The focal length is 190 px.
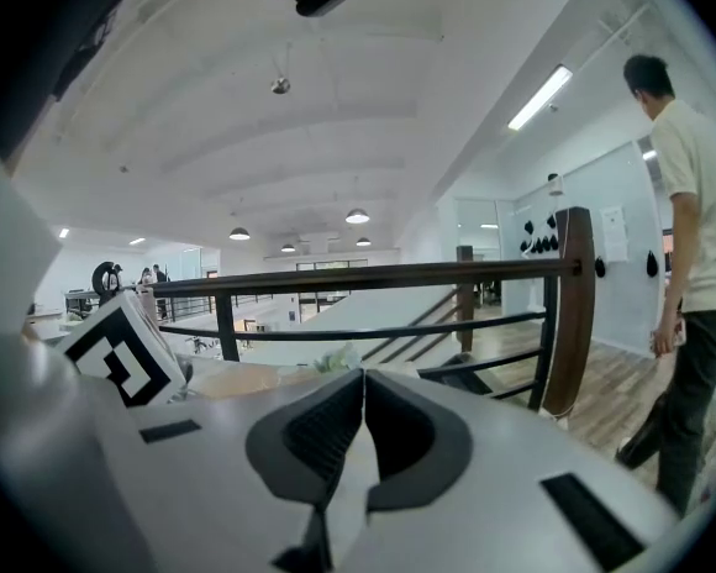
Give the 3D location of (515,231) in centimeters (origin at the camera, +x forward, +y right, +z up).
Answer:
(282.9, 308.5, 106.3)

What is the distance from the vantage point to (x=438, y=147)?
1.83 metres

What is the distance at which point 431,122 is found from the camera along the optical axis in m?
1.86

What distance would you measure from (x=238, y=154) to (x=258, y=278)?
4.02m

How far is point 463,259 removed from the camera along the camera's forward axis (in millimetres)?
1873

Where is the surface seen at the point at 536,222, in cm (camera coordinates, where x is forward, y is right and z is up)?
(229.7, 309.4, 108.7)

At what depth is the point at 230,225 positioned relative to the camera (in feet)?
16.85

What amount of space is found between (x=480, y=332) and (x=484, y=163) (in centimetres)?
326.3

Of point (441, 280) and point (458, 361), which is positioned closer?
point (441, 280)

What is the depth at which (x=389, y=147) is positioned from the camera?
316.5 cm

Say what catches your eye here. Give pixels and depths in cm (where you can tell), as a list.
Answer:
- person [700, 269]
- dark railing [378, 276]: 59.4 cm

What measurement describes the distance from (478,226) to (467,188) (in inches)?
31.99

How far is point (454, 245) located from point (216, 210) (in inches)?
250.24

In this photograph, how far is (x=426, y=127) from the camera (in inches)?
80.57

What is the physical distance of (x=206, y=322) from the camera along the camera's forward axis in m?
3.89

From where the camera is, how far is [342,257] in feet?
22.09

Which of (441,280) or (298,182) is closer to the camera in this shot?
(441,280)

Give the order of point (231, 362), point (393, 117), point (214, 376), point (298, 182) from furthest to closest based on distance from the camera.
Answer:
point (298, 182) → point (393, 117) → point (231, 362) → point (214, 376)
